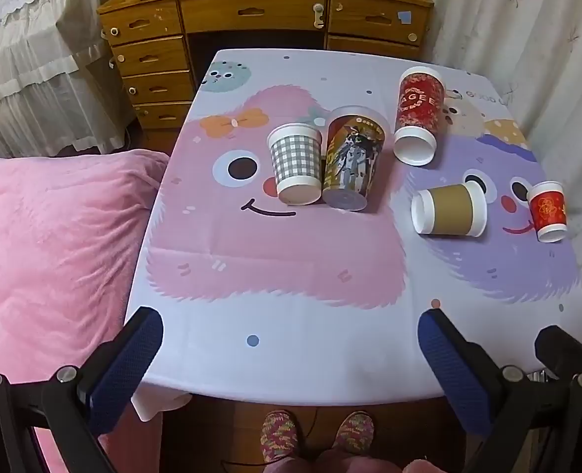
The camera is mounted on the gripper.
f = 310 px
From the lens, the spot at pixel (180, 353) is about 12 inches away.
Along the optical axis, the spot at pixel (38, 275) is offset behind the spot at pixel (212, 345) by 6 inches.
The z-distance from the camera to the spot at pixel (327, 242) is 15 inches.
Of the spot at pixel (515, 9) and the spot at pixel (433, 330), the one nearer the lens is the spot at pixel (433, 330).
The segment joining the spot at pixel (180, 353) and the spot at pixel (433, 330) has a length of 11 inches.
